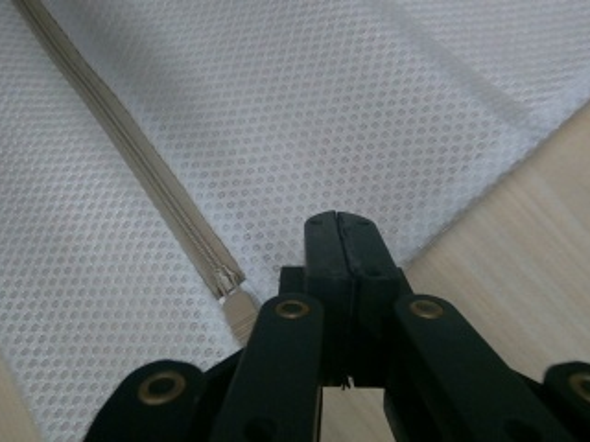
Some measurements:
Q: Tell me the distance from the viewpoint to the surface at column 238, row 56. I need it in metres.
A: 0.167 metres.
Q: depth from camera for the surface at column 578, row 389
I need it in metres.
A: 0.050 metres.
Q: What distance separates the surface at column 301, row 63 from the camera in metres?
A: 0.163 metres.
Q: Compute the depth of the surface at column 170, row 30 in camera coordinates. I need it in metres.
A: 0.174 metres.
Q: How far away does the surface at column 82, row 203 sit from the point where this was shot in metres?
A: 0.157 metres.
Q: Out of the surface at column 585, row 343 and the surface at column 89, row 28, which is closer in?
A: The surface at column 585, row 343.
